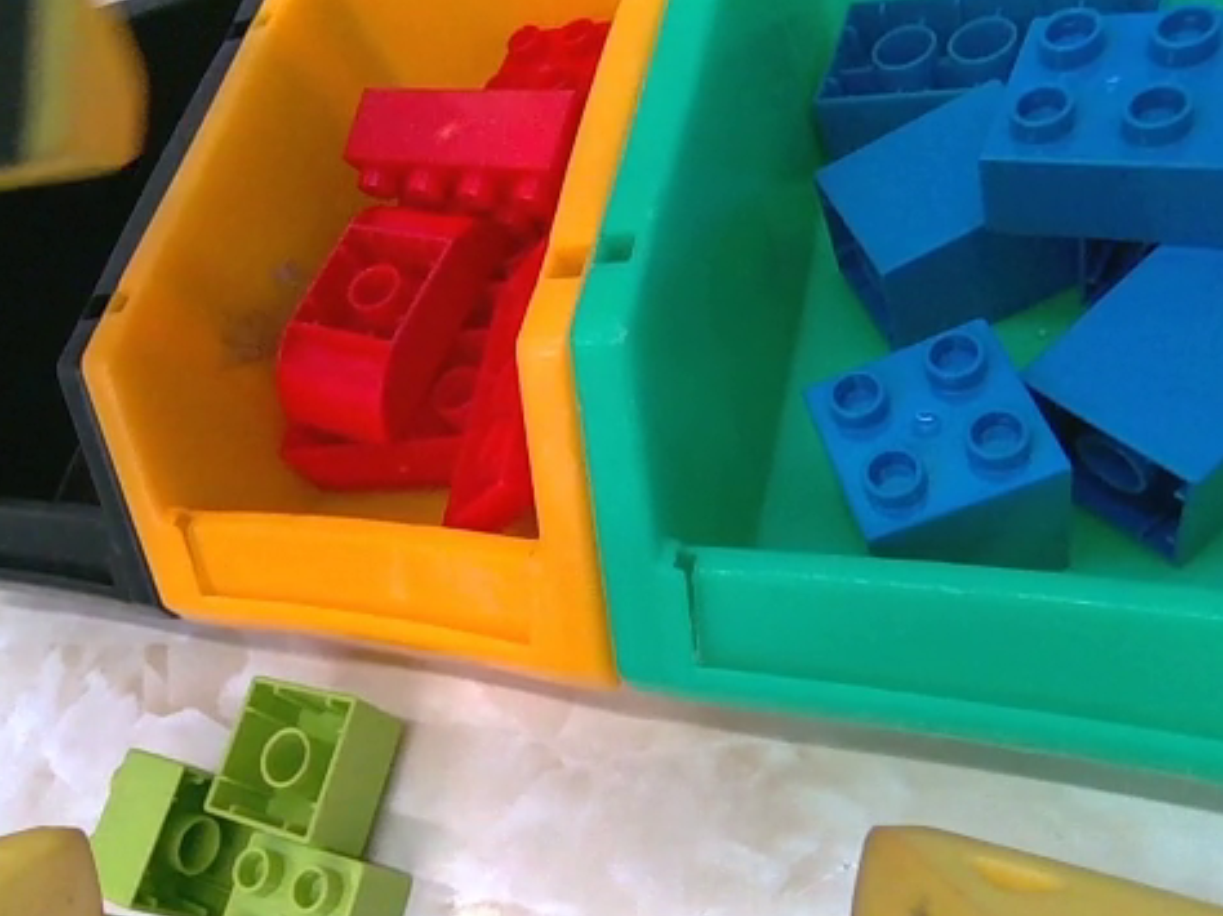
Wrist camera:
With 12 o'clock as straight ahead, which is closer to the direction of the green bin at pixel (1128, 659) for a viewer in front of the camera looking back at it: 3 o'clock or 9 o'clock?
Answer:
9 o'clock
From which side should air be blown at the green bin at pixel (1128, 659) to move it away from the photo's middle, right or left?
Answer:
left
